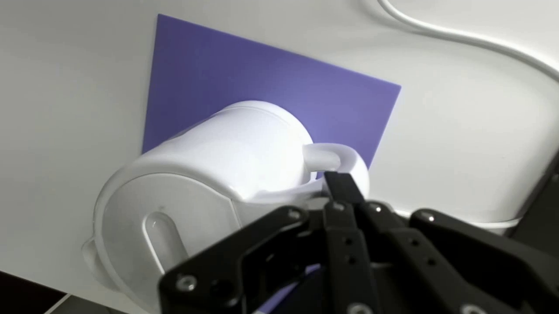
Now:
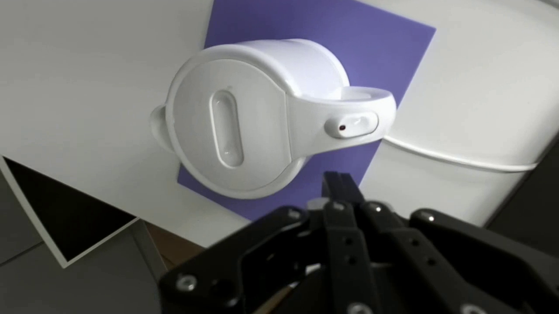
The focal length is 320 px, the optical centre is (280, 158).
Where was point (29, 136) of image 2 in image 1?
out of view
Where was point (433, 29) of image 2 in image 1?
[398, 87]
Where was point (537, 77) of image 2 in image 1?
[511, 132]
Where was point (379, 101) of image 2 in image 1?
hidden
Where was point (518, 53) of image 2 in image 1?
[489, 108]
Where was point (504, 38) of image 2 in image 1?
[473, 92]
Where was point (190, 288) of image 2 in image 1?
on the gripper
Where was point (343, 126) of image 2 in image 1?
hidden
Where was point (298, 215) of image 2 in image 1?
on the gripper
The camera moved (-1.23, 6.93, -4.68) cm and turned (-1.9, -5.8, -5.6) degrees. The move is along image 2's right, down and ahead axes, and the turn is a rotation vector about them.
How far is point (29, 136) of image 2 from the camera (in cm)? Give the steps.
In image 1: out of view, so can't triangulate
Depth ≈ 61.7 cm
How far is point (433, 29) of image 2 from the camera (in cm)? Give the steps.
In image 1: (398, 87)
Lens distortion: small
Without the rotation = (398, 87) rotated by (1.9, 5.8, 5.6) degrees = (445, 86)
Disparity in y = 86 − 29 = 57 px
Pixels from centre = 86 − 158 = -72 px
Depth = (focal length × move down − pixels from centre × move ahead) / disparity = (320 × 6.93 − (-72) × (-4.68)) / 57 = (2217.6 − 336.96) / 57 = 1880.64 / 57 = 33.0 cm
